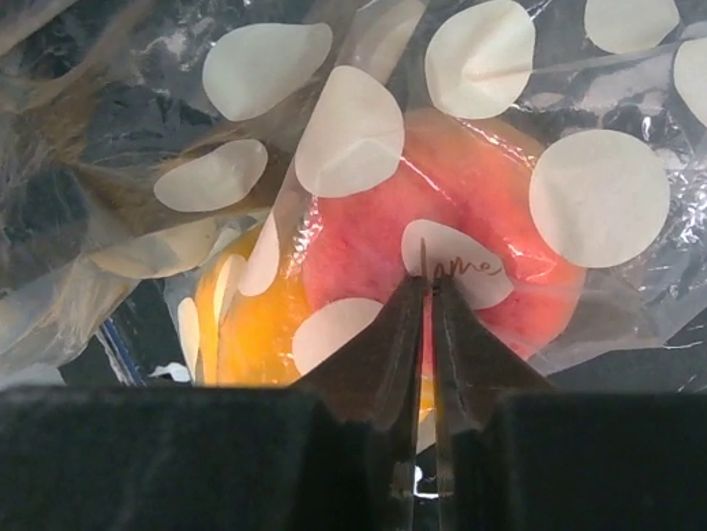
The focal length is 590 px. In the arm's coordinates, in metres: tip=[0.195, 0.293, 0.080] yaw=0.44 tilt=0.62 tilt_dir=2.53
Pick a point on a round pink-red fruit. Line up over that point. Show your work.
Round pink-red fruit: at (468, 217)
Spot straight below the gripper: (489, 203)
Offset right in the picture ≈ 0.012 m (measured in the arm's xy plane; from this camera angle, the point appears left of the landing spot)
Offset up in the picture ≈ 0.022 m (measured in the arm's xy plane; from this camera angle, the point appears below the landing spot)
Picture right, in the arm's axes = (cos(yaw), sin(yaw)) = (cos(0.44), sin(0.44)) = (0.905, 0.426)
Picture up, in the arm's axes = (-sin(yaw), cos(yaw)) = (-0.426, 0.905)
Move = offset right · picture right + offset up · picture up = 0.012 · (0.905, 0.426) + 0.022 · (-0.426, 0.905) = (0.001, 0.025) m
Goal = tip + move = (0.195, 0.293) + (0.001, 0.025) = (0.196, 0.318) m
Length of the move = √(0.001² + 0.025²) = 0.025 m
Lined up already (within 0.02 m)? 0.025 ≥ 0.02, so no
